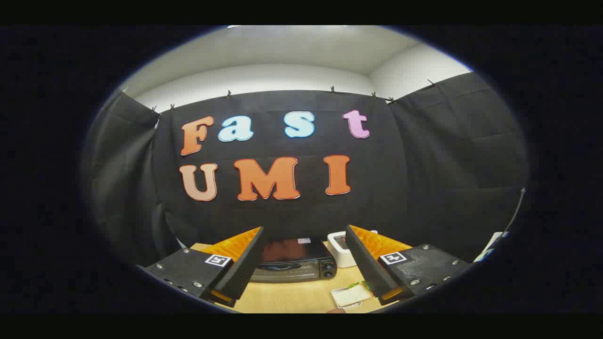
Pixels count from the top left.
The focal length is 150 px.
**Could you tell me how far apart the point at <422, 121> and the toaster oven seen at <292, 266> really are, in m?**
1.149

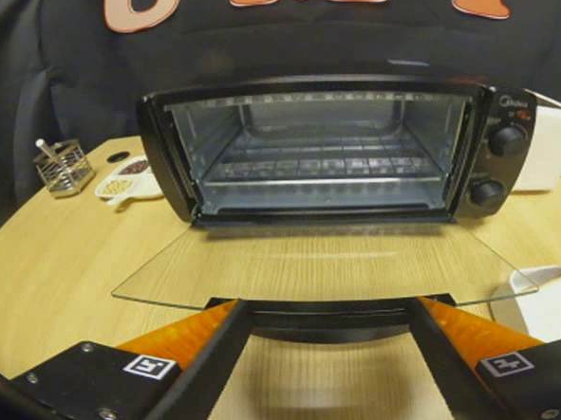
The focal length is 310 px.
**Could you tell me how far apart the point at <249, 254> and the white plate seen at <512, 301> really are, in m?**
0.259

